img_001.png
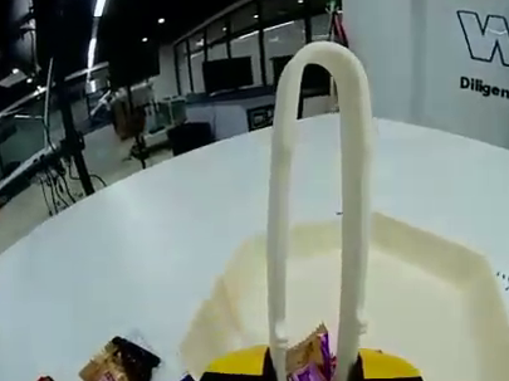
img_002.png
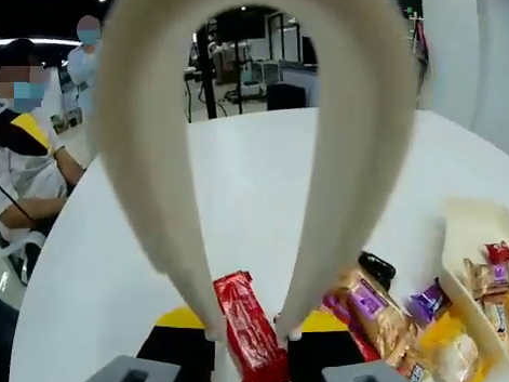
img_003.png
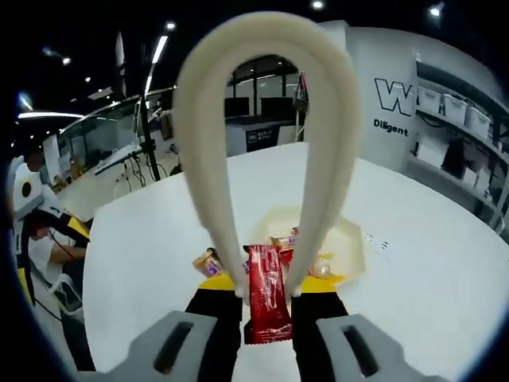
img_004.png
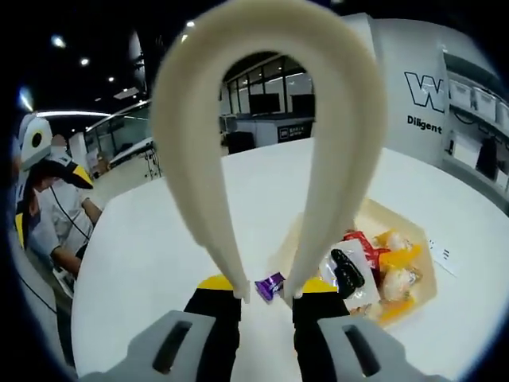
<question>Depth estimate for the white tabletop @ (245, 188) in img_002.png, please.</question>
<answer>It's about 0.27 m away.</answer>
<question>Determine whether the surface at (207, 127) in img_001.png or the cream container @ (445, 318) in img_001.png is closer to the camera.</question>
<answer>The cream container @ (445, 318) in img_001.png is nearer the lens.</answer>
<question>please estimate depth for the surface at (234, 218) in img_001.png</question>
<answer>The surface at (234, 218) in img_001.png sits about 0.32 m away.</answer>
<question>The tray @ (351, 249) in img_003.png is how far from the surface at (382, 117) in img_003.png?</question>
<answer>My estimate is 2.41 m.</answer>
